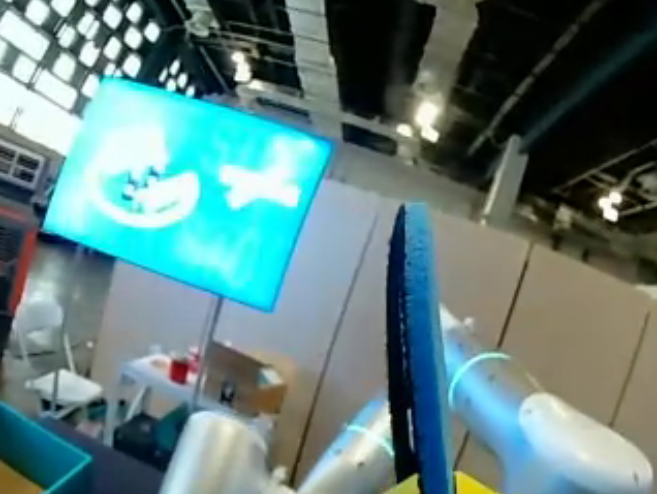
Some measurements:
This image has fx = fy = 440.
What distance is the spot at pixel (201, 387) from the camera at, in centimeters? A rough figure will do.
182 centimeters.

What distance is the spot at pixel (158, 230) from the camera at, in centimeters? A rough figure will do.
154 centimeters.

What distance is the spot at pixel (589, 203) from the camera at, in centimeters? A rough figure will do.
773 centimeters.

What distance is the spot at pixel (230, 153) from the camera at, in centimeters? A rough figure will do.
157 centimeters.

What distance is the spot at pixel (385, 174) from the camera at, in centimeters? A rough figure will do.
901 centimeters.

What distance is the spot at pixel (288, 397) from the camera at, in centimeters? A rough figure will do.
225 centimeters.

